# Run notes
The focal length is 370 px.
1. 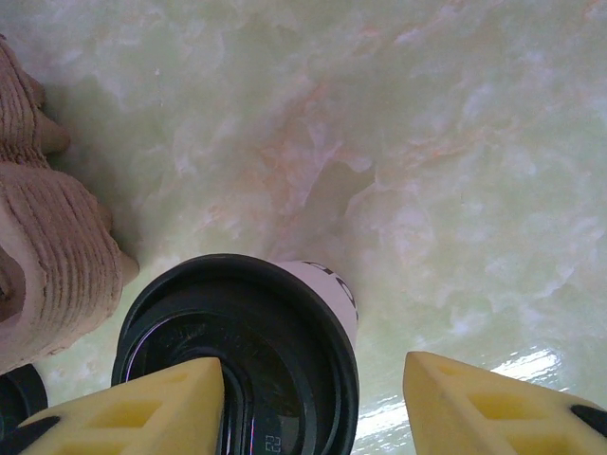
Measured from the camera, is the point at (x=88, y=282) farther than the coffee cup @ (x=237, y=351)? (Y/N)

Y

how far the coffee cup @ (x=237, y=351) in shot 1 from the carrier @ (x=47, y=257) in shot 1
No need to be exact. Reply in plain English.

Straight line: 0.12 m.

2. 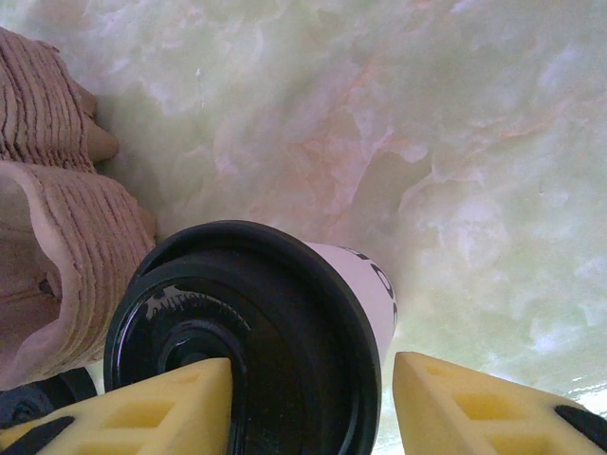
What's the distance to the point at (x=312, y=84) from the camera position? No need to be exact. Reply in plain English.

I'd estimate 0.22 m.

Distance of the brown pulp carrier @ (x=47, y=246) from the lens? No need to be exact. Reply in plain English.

About 0.17 m.

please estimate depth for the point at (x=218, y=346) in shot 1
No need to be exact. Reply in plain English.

0.11 m or so.

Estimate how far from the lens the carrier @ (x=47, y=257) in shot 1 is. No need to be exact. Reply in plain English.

Maybe 0.17 m.

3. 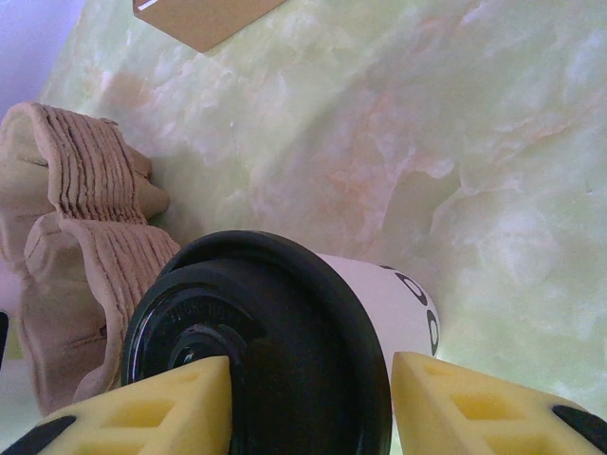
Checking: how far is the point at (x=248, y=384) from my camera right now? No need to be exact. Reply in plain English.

The point at (x=248, y=384) sits about 0.09 m away.

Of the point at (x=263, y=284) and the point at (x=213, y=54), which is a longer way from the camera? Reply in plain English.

The point at (x=213, y=54) is further.

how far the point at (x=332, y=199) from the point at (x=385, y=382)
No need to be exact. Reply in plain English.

That's roughly 0.14 m.

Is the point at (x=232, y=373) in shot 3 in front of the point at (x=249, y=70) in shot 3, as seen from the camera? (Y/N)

Y

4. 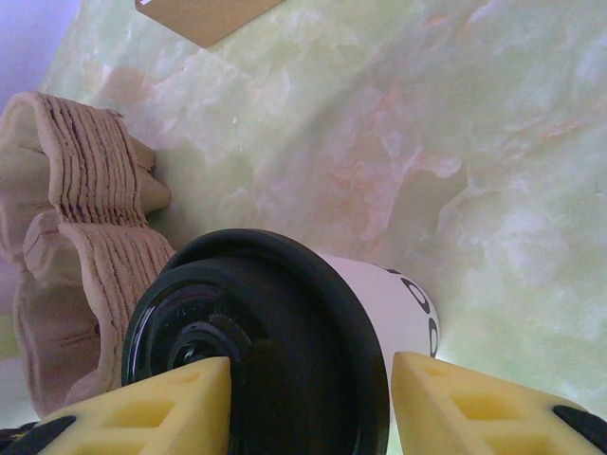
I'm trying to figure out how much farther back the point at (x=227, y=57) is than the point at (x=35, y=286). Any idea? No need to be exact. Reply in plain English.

By about 0.04 m.

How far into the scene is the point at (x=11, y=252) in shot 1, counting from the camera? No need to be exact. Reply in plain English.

0.17 m from the camera.

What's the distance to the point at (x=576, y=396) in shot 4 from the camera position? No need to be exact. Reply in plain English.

Roughly 0.15 m from the viewpoint.

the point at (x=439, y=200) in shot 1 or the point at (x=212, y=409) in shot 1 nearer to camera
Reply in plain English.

Looks like the point at (x=212, y=409) in shot 1.

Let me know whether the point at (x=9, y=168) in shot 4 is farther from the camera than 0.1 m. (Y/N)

Y

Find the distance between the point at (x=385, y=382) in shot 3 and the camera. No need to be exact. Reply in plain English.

I'd say 0.09 m.

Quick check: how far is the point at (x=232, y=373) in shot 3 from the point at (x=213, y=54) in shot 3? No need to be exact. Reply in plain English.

Somewhere around 0.27 m.

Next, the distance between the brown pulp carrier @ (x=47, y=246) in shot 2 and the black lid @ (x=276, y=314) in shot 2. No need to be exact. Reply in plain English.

Looks like 0.14 m.

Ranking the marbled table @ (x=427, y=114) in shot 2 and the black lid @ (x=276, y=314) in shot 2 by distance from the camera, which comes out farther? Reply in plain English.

The marbled table lies farther out.

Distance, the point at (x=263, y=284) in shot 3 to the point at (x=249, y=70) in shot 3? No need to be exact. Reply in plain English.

Close to 0.21 m.

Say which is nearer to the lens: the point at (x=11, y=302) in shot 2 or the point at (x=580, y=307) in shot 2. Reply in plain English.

The point at (x=580, y=307) in shot 2 is in front.

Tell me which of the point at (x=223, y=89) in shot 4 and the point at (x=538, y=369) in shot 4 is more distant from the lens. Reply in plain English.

The point at (x=223, y=89) in shot 4 is the more distant one.

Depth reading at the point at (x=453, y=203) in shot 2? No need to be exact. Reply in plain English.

I'd say 0.19 m.

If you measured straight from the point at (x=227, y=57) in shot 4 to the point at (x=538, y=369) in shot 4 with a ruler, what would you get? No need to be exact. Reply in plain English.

My estimate is 0.27 m.

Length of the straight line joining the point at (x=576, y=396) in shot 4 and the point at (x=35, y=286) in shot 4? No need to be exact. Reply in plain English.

0.30 m or so.

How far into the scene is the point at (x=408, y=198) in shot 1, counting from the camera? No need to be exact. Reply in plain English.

It's 0.21 m away.

